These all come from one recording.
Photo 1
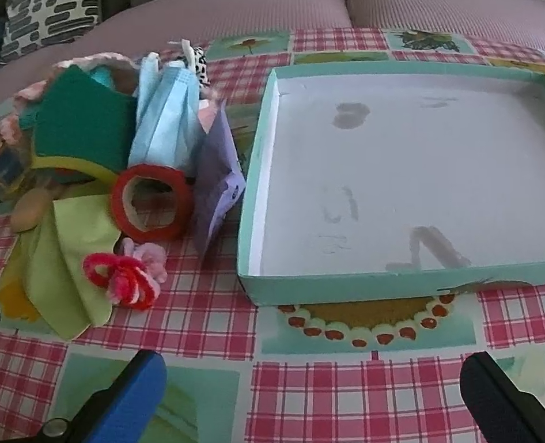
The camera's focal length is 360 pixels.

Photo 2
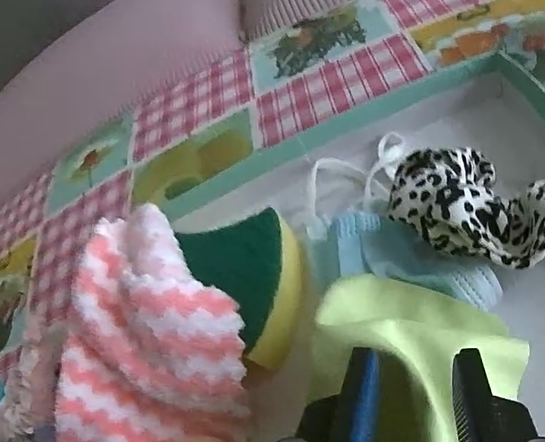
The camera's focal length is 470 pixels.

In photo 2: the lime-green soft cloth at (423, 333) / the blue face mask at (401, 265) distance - 5.9 centimeters
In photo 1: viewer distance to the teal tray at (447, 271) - 15.6 centimeters
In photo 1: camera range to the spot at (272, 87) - 31.3 centimeters
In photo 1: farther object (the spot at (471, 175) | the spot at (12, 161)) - the spot at (12, 161)
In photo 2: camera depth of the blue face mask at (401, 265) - 18.8 centimeters
